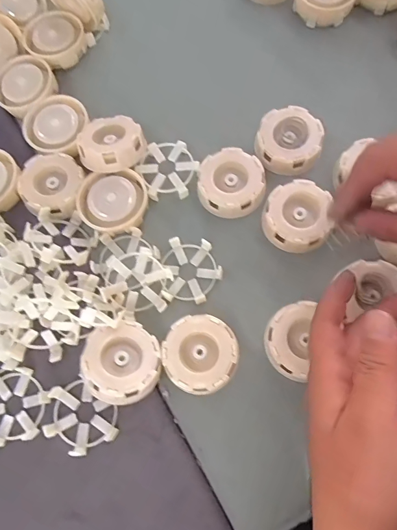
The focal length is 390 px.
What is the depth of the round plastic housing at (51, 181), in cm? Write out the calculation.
Endpoints: (17, 183), (82, 183)
True size ≈ 6.0 cm
Size in the image = 82 − 17 = 65 px
Distance from the camera = focal length × true size / size in the image = 390 × 6.0 / 65 = 36.0 cm
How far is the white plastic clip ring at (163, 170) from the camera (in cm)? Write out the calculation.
Endpoints: (135, 169), (198, 169)
True size ≈ 6.0 cm
Size in the image = 198 − 135 = 63 px
Distance from the camera = focal length × true size / size in the image = 390 × 6.0 / 63 = 37.1 cm
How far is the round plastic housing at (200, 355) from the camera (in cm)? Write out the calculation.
Endpoints: (201, 314), (201, 395)
True size ≈ 6.7 cm
Size in the image = 395 − 314 = 81 px
Distance from the camera = focal length × true size / size in the image = 390 × 6.7 / 81 = 32.3 cm
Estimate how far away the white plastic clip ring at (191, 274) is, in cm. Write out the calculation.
Endpoints: (201, 238), (201, 303)
True size ≈ 5.7 cm
Size in the image = 303 − 238 = 65 px
Distance from the camera = focal length × true size / size in the image = 390 × 5.7 / 65 = 34.2 cm
